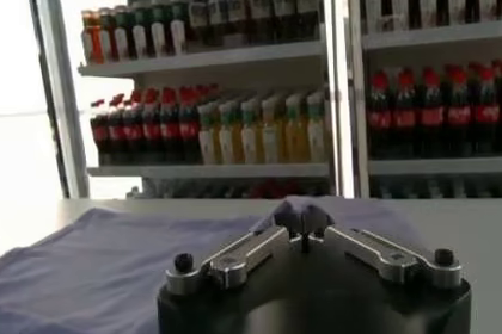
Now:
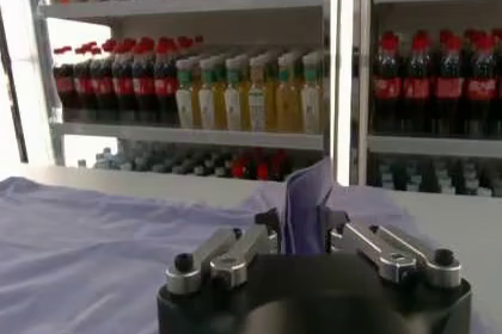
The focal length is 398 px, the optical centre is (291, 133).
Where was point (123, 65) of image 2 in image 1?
[152, 112]
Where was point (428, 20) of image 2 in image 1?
[412, 61]
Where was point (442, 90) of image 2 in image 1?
[427, 118]
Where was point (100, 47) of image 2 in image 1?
[130, 98]
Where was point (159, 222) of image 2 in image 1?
[214, 228]
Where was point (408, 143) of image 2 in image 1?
[401, 165]
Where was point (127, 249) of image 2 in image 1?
[197, 246]
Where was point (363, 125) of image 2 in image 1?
[363, 152]
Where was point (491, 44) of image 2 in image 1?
[465, 77]
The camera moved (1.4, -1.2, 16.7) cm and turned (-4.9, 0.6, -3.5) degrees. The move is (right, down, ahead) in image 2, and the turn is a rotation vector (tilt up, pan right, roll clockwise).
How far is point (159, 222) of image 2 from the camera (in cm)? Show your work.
Same point in image 1: (214, 228)
Lens distortion: small
With the camera's turn undone = (214, 228) rotated by (4.9, -0.6, 3.5) degrees = (206, 188)
Disparity in x = 206 - 159 = 47 px
Pixels from centre = 206 - 291 = -85 px
Depth = (focal length × move right - pixels from centre × move ahead) / disparity = (398 × 1.4 - (-85) × 16.7) / 47 = (557.2 - (-1419.5)) / 47 = 1976.7 / 47 = 42.1 cm
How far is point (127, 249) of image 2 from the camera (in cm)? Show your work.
Same point in image 1: (197, 246)
Lens distortion: small
With the camera's turn undone = (197, 246) rotated by (4.9, -0.6, 3.5) degrees = (189, 204)
Disparity in x = 189 - 127 = 62 px
Pixels from centre = 189 - 291 = -102 px
Depth = (focal length × move right - pixels from centre × move ahead) / disparity = (398 × 1.4 - (-102) × 16.7) / 62 = (557.2 - (-1703.4)) / 62 = 2260.6 / 62 = 36.5 cm
